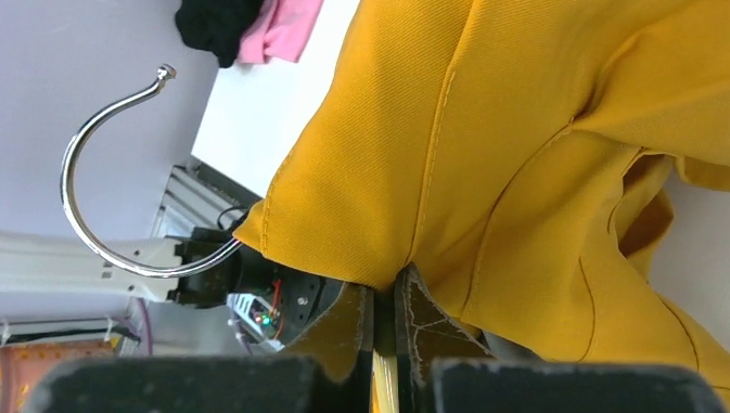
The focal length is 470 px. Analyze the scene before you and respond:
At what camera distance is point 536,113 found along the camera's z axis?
138mm

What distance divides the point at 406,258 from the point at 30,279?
1.378ft

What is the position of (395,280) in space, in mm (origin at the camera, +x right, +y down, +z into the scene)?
(8, 20, 125)

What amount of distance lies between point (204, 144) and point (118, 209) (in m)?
0.18

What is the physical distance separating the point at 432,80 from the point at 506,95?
0.03m

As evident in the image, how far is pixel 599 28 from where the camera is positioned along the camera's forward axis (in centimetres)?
13.3

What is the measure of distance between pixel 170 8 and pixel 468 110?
742 millimetres

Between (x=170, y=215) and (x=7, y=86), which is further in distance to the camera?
(x=170, y=215)

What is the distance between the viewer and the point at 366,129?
11.6cm

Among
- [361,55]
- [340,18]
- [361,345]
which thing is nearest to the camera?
[361,345]

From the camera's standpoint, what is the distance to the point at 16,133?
0.65 meters

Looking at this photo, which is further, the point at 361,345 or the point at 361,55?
the point at 361,55

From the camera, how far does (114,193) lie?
77.5 centimetres

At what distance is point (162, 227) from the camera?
82.1 centimetres

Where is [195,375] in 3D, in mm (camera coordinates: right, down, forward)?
(-12, 12, 34)

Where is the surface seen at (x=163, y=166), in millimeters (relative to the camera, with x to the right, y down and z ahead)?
(-341, -68, 817)

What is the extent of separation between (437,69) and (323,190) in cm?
4.1

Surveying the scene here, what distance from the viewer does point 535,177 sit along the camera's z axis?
0.511 ft

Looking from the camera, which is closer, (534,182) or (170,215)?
(534,182)

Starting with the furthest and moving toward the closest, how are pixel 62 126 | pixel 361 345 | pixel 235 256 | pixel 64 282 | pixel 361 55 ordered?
pixel 62 126 > pixel 235 256 > pixel 64 282 > pixel 361 55 > pixel 361 345

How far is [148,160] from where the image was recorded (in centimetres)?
79.3

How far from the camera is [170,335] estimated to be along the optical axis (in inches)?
29.74

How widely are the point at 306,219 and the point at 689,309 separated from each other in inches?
13.56
